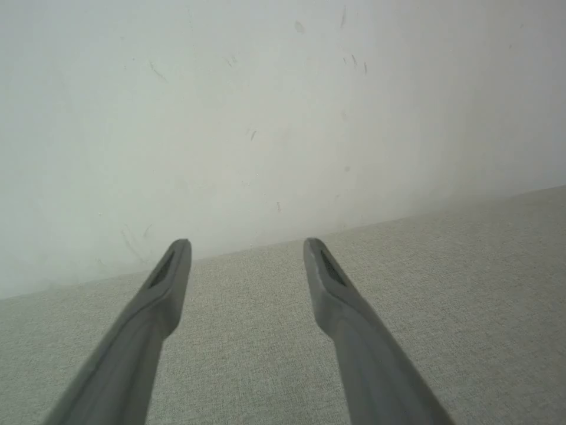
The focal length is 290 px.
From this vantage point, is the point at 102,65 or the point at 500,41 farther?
the point at 500,41

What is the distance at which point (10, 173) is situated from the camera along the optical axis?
0.383 meters

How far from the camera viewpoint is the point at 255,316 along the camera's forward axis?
0.257m

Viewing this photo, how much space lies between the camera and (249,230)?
514mm

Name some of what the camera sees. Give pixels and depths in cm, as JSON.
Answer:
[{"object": "pale scuffed wall", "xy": [176, 117], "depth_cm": 40.4}]

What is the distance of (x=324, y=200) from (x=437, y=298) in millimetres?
292

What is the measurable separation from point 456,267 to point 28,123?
1.788 ft

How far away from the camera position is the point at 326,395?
18.7 centimetres

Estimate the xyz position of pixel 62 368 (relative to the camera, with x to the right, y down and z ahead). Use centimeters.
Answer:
(-18.3, 13.1, 22.4)

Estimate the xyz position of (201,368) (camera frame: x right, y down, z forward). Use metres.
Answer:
(-0.061, 0.116, 0.214)

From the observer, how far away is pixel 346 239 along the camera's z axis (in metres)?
0.354

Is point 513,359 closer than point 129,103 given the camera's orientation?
Yes

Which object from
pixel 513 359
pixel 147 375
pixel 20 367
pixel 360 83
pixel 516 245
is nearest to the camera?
pixel 147 375

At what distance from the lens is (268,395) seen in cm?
18.9

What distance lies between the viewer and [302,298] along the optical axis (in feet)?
0.891

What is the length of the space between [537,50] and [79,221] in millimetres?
802

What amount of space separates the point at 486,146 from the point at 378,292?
450mm

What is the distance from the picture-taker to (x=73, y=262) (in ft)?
1.544
